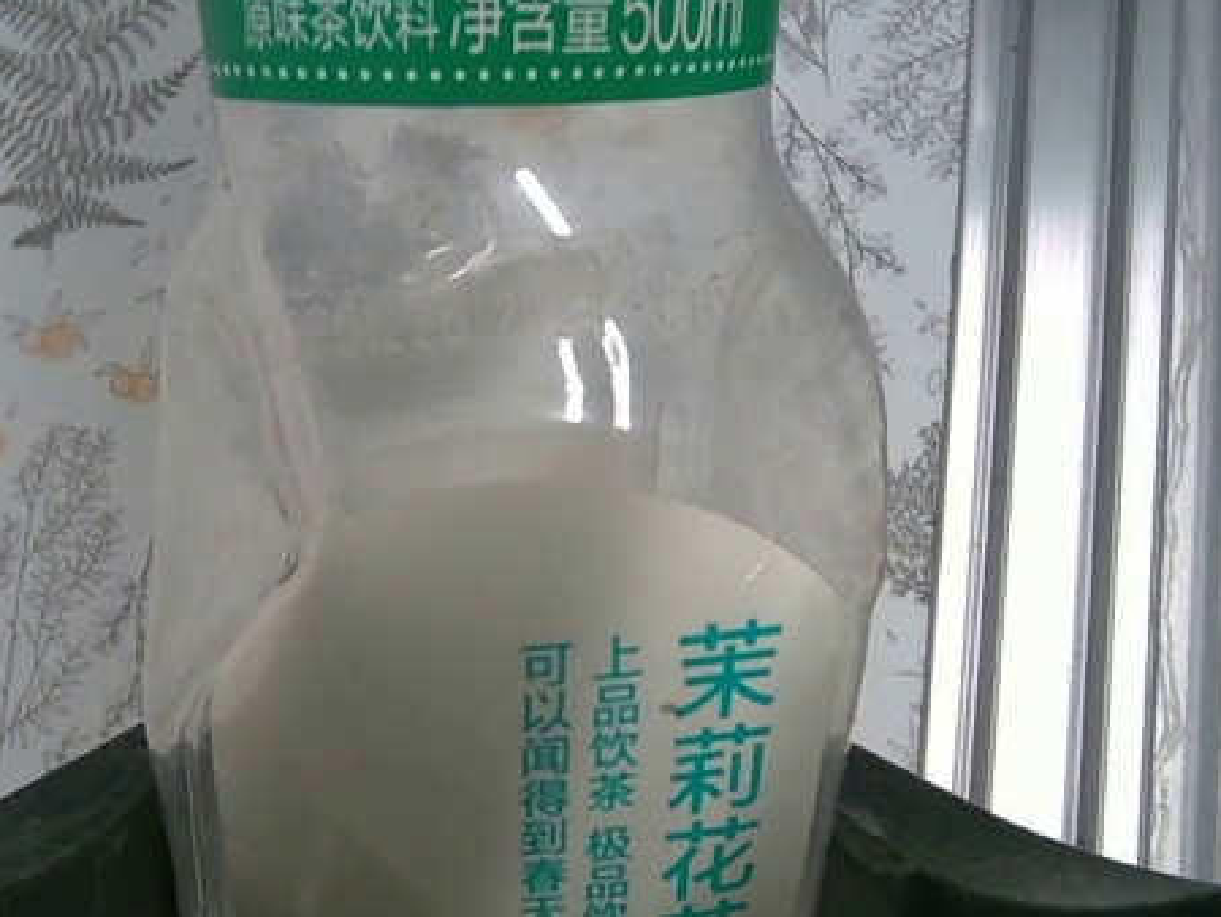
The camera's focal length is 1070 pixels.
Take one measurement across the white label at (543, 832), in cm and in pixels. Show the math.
True size ≈ 4.2 cm
Edges: (226, 832), (812, 832)
Size in pixels = 812 - 226 = 586 px
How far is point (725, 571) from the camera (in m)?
0.065
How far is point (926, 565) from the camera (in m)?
0.310
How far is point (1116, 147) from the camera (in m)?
0.320
